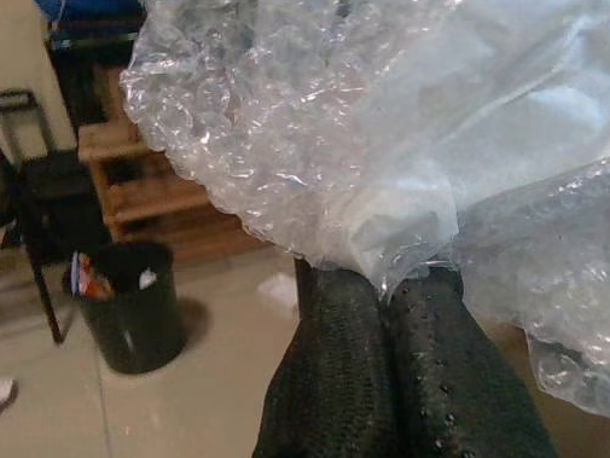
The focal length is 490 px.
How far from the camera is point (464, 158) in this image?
8.9 centimetres

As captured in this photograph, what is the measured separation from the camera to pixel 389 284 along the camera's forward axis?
87 millimetres

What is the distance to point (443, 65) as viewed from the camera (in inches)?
3.33

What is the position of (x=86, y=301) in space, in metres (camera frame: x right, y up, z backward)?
(-0.437, -0.145, -1.012)

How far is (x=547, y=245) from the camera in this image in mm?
100

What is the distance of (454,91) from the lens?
0.09 meters

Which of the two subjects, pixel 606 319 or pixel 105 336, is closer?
pixel 606 319

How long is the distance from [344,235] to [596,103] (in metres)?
0.05

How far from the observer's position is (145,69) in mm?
115

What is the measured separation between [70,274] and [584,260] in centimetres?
112.8

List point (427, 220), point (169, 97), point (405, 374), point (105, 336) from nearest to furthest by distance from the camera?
point (405, 374), point (427, 220), point (169, 97), point (105, 336)

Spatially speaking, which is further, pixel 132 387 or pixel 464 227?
pixel 132 387

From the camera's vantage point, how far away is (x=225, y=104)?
0.361 ft

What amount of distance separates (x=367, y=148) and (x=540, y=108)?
0.03 meters

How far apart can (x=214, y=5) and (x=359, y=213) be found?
0.06 m

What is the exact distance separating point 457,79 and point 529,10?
0.02 m

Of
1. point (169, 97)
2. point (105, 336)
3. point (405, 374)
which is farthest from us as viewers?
point (105, 336)

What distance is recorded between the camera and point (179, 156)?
11.6 centimetres

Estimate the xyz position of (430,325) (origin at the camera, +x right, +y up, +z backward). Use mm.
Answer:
(18, -14, -71)

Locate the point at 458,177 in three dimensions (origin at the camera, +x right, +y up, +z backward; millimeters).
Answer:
(28, 10, -89)

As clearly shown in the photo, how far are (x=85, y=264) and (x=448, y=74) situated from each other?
1143mm

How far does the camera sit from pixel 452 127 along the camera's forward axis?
88mm

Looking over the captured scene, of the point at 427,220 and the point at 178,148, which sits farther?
the point at 178,148
